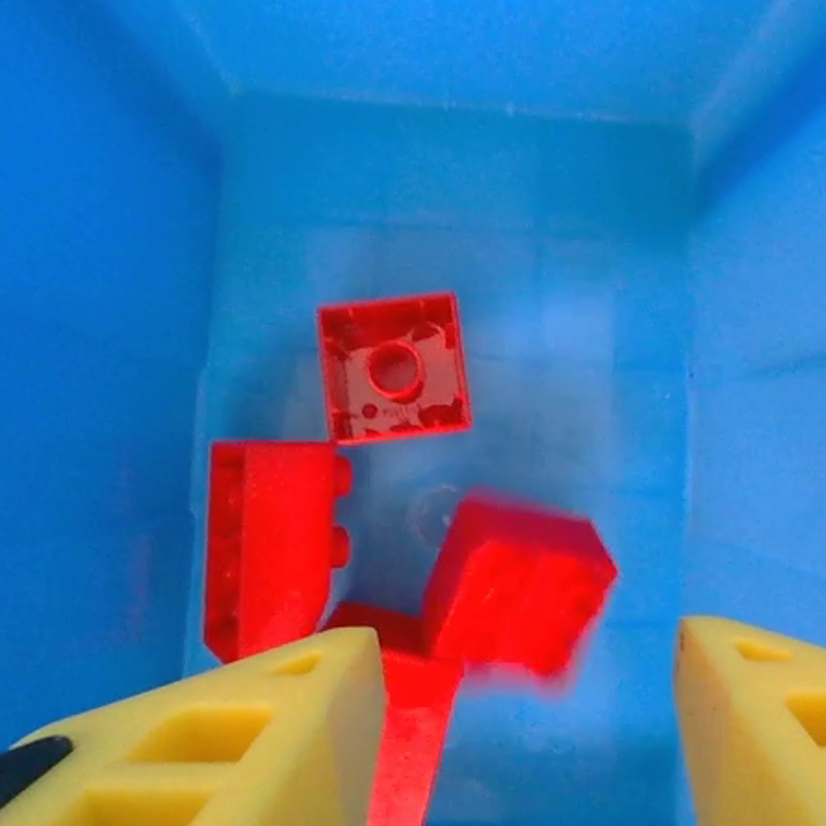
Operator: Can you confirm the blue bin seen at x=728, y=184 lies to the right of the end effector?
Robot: yes
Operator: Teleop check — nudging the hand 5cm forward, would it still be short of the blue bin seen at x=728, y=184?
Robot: yes
